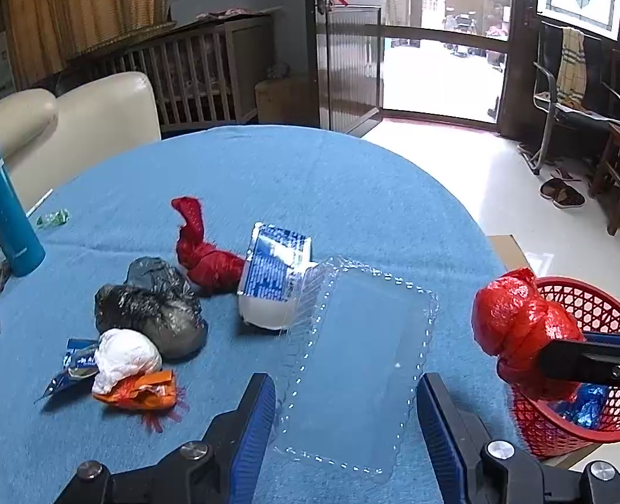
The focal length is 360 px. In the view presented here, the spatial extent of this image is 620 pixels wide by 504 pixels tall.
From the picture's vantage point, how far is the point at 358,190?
19.46 inches

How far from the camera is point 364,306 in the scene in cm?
11.8

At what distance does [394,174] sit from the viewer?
1.738ft

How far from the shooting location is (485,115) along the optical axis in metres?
2.462

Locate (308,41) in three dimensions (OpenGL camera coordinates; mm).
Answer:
(-28, 1003, -1505)

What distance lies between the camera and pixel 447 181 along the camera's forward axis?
1769mm

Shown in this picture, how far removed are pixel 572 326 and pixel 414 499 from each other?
0.484 feet

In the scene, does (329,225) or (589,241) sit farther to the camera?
(589,241)

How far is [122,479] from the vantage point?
6.6 centimetres

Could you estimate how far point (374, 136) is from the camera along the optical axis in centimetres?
227.8

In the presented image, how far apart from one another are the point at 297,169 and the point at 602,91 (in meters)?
2.442

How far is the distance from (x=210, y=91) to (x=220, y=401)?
2.144 metres

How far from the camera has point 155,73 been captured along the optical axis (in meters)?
1.992

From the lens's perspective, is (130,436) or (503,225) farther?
(503,225)

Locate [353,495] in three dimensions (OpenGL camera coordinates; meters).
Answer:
(0.026, -0.157, -0.194)

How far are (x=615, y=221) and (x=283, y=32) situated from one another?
2.365 m

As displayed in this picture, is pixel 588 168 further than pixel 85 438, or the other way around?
pixel 588 168

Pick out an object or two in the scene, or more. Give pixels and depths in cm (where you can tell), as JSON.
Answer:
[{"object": "teal flask", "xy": [1, 203]}, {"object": "blue tablecloth", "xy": [344, 169], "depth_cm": 55.0}]
